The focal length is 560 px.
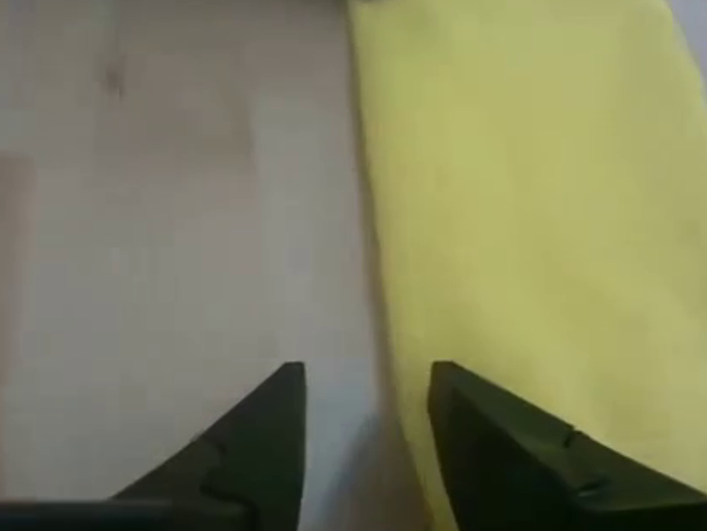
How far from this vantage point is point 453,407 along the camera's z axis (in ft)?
0.30

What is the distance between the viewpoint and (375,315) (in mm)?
127

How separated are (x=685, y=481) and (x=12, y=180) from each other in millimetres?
163

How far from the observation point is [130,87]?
5.40 inches

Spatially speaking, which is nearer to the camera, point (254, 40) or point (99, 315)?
point (99, 315)

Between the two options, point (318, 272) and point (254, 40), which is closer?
point (318, 272)

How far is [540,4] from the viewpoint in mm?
192

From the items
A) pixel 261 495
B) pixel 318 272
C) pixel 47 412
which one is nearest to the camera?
pixel 261 495

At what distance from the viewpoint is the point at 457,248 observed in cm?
14.0

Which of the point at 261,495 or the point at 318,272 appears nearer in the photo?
the point at 261,495

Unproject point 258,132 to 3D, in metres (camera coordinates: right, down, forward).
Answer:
(-0.024, -0.034, 0.142)

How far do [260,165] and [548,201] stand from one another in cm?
7.8

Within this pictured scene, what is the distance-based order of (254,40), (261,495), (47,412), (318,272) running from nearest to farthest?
(261,495)
(47,412)
(318,272)
(254,40)

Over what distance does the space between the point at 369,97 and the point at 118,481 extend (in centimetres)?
11.4

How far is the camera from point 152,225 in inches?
4.77

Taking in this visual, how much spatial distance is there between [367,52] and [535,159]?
0.186 feet

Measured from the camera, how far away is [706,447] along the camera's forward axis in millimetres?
135

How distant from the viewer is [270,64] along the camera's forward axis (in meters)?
0.15

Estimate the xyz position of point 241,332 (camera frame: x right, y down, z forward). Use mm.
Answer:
(-24, 14, 116)

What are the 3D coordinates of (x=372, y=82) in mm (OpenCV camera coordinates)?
(5, -51, 159)

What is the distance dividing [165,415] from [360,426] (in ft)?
0.13

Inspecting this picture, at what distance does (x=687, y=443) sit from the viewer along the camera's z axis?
134mm

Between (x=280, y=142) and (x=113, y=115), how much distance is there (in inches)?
1.61
